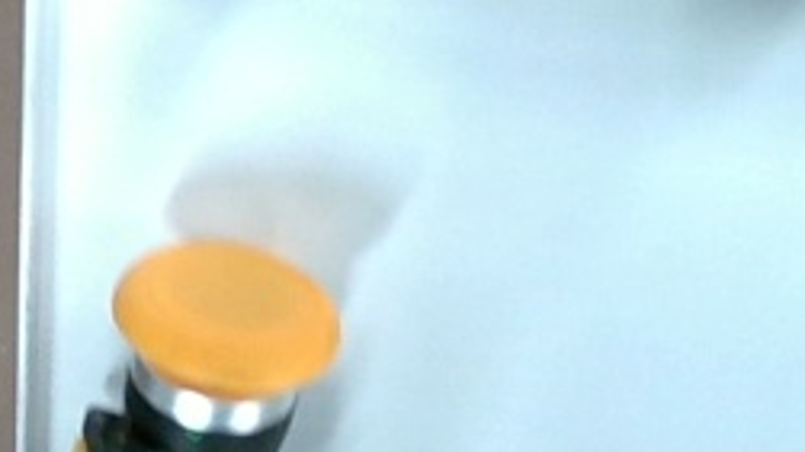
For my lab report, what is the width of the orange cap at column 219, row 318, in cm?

3.8 cm.

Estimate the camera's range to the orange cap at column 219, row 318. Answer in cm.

21.0 cm.

